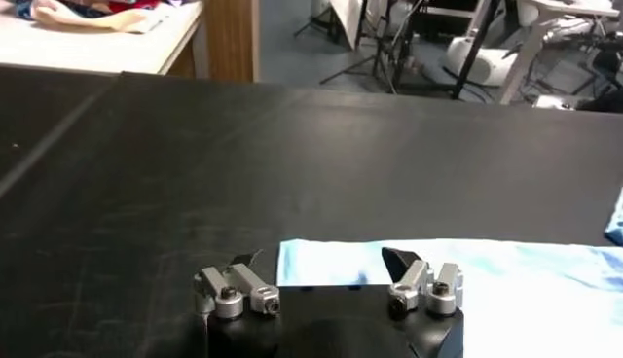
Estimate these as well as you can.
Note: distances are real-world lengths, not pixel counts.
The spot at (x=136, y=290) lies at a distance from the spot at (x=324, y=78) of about 8 ft.
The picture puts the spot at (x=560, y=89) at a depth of 9 ft.
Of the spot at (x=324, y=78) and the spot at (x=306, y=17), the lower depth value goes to the spot at (x=324, y=78).
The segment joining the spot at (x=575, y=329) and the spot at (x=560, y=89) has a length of 10 ft.
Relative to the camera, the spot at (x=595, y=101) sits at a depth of 6 ft.
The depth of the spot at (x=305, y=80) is 8 ft.
